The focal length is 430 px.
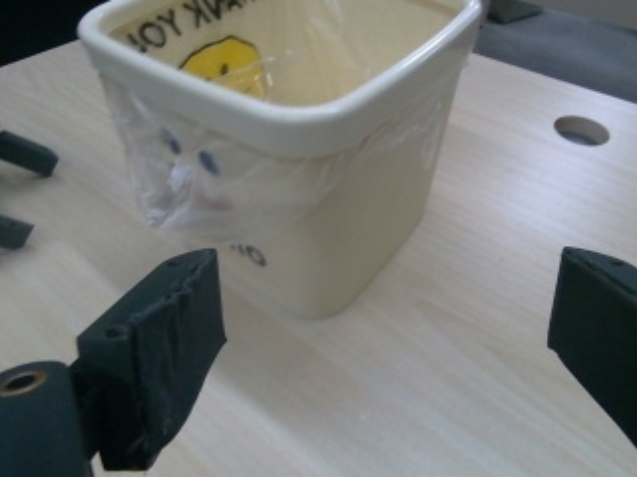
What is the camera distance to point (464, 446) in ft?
0.698

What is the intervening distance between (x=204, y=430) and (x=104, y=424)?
17.3 centimetres

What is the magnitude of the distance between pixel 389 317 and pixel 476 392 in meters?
0.065

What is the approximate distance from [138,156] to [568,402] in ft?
0.859

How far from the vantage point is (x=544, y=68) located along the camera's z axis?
5.894 ft

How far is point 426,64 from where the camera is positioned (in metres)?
0.185

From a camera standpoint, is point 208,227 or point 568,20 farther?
point 568,20

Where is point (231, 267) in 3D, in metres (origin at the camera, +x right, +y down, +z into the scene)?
(-0.054, 0.018, 0.279)

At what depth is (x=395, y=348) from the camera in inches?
9.83

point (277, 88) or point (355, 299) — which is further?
point (277, 88)

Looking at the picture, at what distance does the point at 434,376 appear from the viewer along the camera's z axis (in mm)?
237

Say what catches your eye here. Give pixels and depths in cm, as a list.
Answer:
- bin [321,130]: 15.5 cm

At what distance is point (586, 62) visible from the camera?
1.824 metres

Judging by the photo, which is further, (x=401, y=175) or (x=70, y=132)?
(x=70, y=132)

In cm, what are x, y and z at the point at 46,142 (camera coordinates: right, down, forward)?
(-24.3, -8.7, 40.1)

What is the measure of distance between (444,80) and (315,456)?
19.7 centimetres

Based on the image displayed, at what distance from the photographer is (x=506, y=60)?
6.055ft

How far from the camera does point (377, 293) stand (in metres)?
0.275
